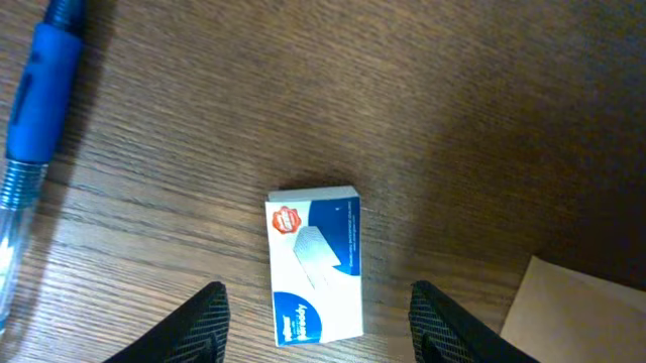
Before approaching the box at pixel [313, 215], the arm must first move 0.2 centimeters to the left and 1.6 centimeters up.
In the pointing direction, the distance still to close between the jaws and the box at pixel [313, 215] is 1.9 centimeters.
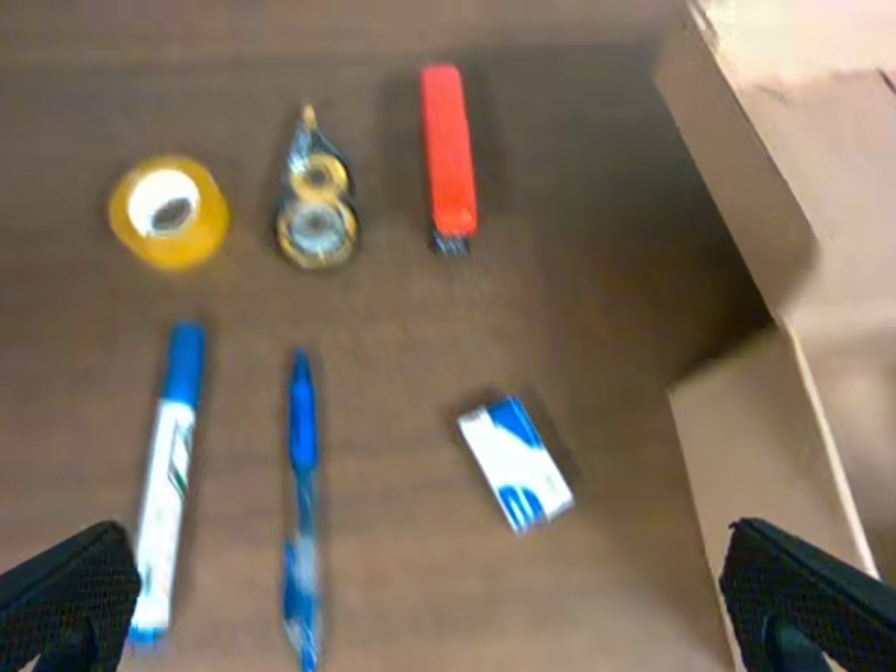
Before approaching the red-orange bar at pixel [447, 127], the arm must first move 0.5 centimeters to the right and 3.2 centimeters up.
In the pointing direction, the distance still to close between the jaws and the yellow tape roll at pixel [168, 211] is 24.4 centimeters.
